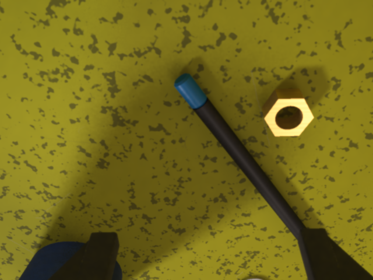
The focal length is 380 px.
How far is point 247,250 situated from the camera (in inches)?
9.27

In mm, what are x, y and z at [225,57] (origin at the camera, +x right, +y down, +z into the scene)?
(17, -36, 166)

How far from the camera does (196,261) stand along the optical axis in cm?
24.3

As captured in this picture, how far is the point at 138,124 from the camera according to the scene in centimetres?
18.7

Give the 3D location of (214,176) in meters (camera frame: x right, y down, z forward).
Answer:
(0.015, 0.019, 0.203)

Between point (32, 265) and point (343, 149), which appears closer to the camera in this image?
point (343, 149)

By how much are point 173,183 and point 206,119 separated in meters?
0.050

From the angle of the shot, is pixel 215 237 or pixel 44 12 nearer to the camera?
pixel 44 12

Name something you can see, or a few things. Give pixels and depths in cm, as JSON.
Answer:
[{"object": "nut", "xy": [290, 122], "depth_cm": 17.7}, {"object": "pen", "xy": [237, 151], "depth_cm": 18.3}]

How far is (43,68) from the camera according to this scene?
0.567 ft

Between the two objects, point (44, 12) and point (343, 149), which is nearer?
point (44, 12)

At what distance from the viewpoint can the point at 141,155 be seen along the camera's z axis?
19.8 centimetres

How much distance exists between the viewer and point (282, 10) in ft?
0.503

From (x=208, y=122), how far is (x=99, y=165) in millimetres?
65

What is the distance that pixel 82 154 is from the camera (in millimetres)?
199

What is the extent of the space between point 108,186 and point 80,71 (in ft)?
0.220

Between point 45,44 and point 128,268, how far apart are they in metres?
0.150

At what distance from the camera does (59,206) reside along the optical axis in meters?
0.220
